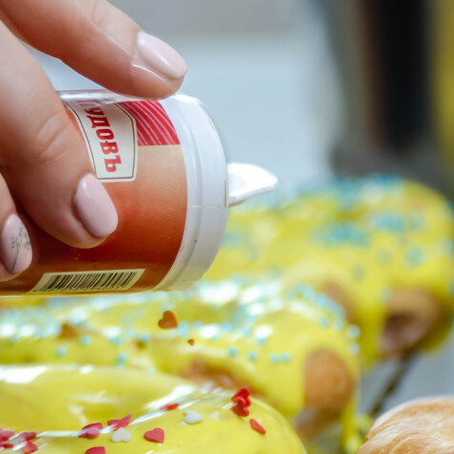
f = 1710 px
The distance of the sprinkle shaker bottle at (133, 172) from the barcode on label at (86, 281) is about 0.024 metres.
In real life, the barcode on label at (86, 281) is about 0.021 metres long.
From where the picture was taken, the barcode on label at (86, 281) is about 0.327 metres away.
